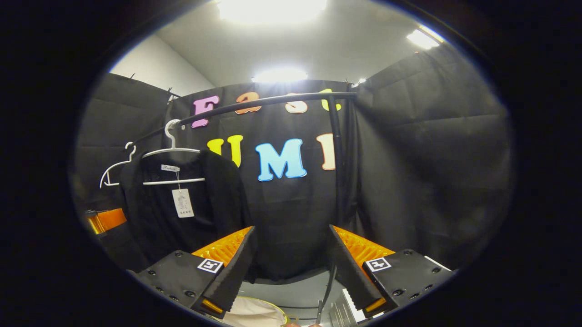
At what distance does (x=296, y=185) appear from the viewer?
1167 mm

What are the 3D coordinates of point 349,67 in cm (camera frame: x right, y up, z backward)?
(118.8, 230.9, -215.0)

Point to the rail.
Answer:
(337, 159)

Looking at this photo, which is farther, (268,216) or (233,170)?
(268,216)

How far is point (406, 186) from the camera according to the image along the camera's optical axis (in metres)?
0.703

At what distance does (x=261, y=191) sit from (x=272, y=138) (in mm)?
497

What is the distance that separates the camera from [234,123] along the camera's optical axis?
3.772ft

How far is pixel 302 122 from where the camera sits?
1.151 metres

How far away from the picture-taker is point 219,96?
1.127 m

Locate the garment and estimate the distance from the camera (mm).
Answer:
(182, 218), 334 mm

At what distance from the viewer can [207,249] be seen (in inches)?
3.48

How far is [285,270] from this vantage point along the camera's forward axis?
1066mm

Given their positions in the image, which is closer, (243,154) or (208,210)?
(208,210)

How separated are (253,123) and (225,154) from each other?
0.380 m

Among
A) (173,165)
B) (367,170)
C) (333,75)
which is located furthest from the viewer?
(333,75)

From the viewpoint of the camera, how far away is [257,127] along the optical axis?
1.162 meters

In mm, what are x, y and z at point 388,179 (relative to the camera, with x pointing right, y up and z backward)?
(672, -99, -846)

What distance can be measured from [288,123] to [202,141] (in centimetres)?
80.2

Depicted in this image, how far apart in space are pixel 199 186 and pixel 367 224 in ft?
3.802
